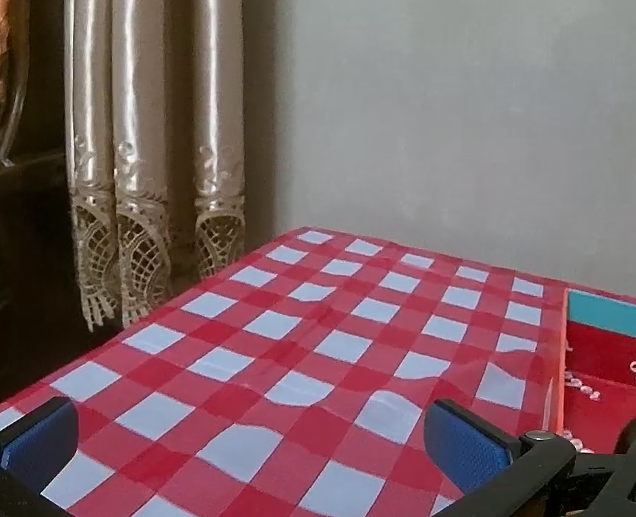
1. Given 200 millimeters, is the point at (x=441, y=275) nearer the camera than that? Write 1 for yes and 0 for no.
0
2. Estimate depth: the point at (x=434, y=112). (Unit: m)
about 0.551 meters
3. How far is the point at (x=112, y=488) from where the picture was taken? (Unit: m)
about 0.213 meters
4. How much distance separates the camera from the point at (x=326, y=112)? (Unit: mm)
about 602 millimeters
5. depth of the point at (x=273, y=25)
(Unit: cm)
about 59.4 centimeters
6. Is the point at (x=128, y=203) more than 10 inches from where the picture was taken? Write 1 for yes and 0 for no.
1
